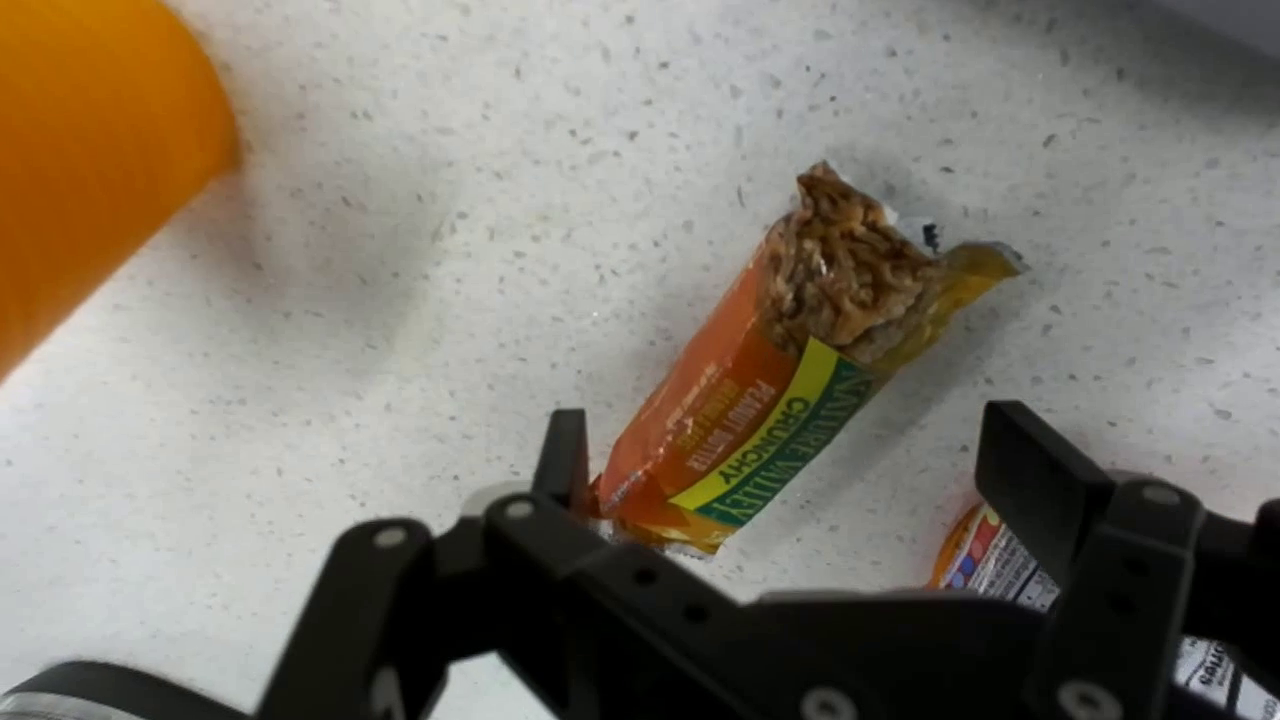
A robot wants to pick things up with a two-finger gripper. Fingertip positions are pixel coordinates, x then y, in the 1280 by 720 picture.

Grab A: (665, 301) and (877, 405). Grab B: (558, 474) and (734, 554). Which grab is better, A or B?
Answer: A

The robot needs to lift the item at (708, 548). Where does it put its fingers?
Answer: [[651, 322], [849, 431]]

